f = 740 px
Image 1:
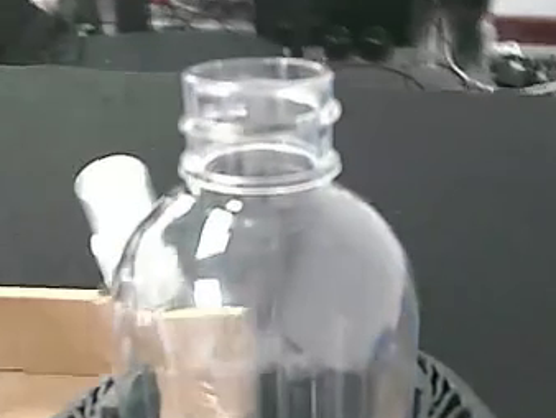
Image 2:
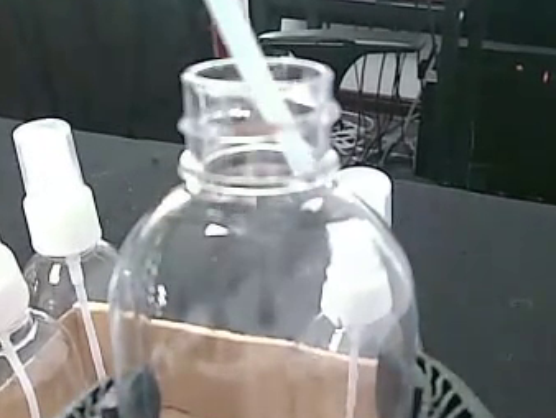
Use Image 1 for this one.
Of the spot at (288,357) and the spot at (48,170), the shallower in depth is the spot at (288,357).
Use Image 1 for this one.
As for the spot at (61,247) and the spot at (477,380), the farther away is the spot at (61,247).
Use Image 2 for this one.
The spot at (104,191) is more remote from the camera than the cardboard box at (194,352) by 0.354m.
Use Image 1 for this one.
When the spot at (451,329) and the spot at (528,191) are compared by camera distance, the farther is the spot at (528,191).
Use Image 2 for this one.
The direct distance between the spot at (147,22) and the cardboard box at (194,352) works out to 0.898m.
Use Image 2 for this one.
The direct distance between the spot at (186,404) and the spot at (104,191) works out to 0.366m.
